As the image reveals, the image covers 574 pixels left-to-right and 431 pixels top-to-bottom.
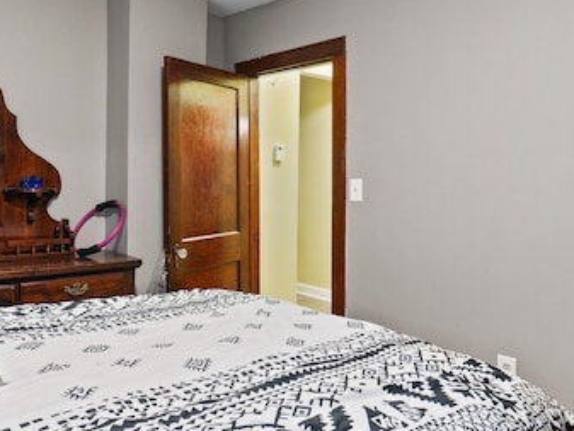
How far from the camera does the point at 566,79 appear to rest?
241 centimetres

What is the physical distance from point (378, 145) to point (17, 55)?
82.0 inches

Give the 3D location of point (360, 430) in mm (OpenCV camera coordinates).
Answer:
(133, 396, 1077)

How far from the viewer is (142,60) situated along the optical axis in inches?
125

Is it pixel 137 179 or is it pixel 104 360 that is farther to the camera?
pixel 137 179

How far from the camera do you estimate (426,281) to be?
2929 mm

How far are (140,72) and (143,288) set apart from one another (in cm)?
130

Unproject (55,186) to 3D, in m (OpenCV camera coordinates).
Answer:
(-1.33, -0.17, 3.05)

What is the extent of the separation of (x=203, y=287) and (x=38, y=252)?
102cm

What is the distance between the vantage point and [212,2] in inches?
142

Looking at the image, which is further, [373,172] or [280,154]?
[280,154]

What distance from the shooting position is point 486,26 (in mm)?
2634

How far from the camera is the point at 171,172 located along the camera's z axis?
325cm

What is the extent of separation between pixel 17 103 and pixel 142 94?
0.69 metres

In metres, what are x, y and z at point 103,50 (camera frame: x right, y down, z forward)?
(-1.15, -1.03, 3.26)

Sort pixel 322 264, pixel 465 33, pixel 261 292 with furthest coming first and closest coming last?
1. pixel 322 264
2. pixel 261 292
3. pixel 465 33

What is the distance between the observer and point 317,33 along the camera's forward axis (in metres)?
3.35

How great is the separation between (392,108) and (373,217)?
0.62 metres

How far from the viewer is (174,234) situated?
3.25 m

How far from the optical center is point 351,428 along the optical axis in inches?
42.6

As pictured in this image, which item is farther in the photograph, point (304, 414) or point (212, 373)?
point (212, 373)

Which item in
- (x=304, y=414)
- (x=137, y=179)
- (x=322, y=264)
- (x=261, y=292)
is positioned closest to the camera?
(x=304, y=414)

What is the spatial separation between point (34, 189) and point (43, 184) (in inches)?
4.6
